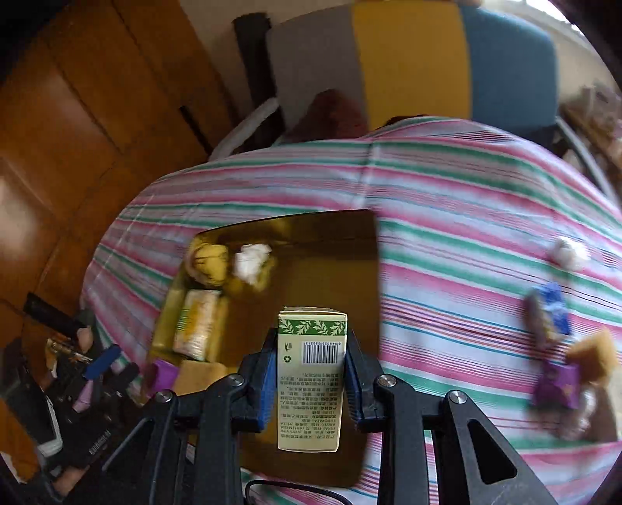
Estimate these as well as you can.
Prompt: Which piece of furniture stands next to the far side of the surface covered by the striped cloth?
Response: A chair with a grey, yellow and blue backrest stands next to it.

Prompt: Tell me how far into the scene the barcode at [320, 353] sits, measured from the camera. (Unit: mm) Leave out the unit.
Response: 101

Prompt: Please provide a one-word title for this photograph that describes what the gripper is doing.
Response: Grasping

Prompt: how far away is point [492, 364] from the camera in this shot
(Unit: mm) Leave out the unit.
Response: 184

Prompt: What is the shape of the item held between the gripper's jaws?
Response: A rectangular box

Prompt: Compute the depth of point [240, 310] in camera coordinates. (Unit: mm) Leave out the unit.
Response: 306

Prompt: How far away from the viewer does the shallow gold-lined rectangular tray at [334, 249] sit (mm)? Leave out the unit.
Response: 309

